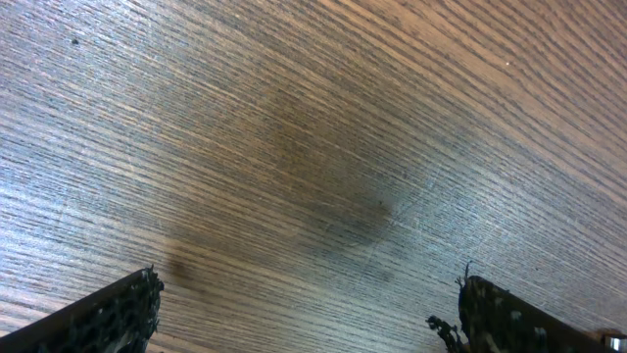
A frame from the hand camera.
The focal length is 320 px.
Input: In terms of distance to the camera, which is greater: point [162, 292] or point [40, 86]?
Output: Point [162, 292]
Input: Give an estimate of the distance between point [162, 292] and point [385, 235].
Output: 8.0 centimetres
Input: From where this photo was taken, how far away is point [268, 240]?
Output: 10.9 centimetres
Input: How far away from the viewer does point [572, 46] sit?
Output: 10.8 centimetres
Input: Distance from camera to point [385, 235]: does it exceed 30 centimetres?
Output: Nope
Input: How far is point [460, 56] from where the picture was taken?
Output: 10.2 centimetres
